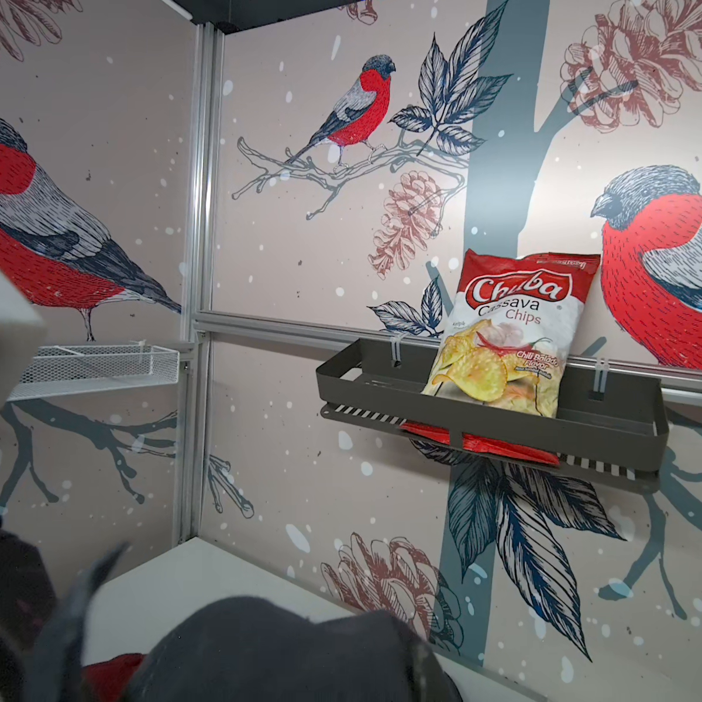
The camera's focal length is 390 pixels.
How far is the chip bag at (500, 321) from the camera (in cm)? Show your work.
Real size ≈ 15.8 cm
Edges: (453, 308), (571, 341)
Size in pixels = √((571 - 453)² + (341 - 308)²) = 123 px
Depth = focal length · real size / size in pixels = 390 · 15.8 / 123 = 50.1 cm
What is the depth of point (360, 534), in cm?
69.7
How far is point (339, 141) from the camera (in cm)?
68.5
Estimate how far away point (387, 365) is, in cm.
60.2
